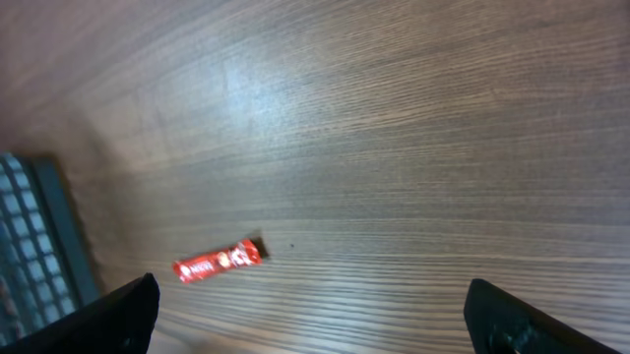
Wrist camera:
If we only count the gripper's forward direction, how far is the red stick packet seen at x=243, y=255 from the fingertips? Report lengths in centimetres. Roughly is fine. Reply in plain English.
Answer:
Counting only the direction the gripper points, the red stick packet seen at x=243, y=255 is ahead of the jaw tips by 22 centimetres.
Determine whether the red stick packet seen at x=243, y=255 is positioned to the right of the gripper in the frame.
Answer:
no
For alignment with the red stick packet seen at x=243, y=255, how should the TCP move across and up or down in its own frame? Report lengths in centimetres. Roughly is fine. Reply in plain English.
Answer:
The in-plane displacement from the gripper axis to the red stick packet seen at x=243, y=255 amounts to 8 centimetres left and 16 centimetres down.
